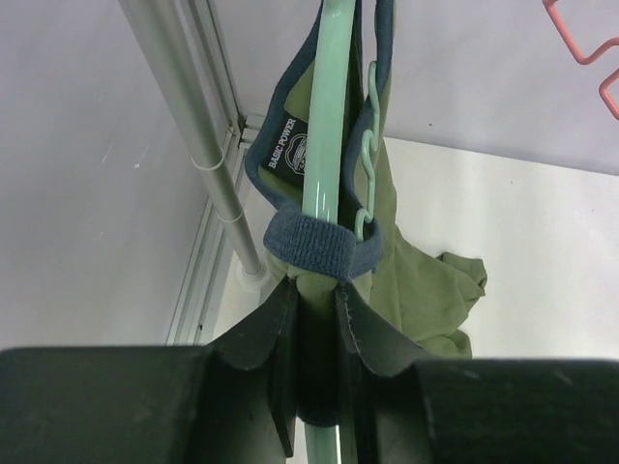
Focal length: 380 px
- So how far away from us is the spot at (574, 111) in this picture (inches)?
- Approximately 21.4in
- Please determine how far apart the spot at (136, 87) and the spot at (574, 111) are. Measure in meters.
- Approximately 0.585m
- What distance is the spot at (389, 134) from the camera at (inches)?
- Approximately 26.4in
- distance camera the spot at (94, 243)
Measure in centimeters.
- Approximately 36.9cm
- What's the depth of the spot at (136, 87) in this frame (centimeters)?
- Approximately 39.3cm
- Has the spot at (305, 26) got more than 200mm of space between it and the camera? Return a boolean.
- True
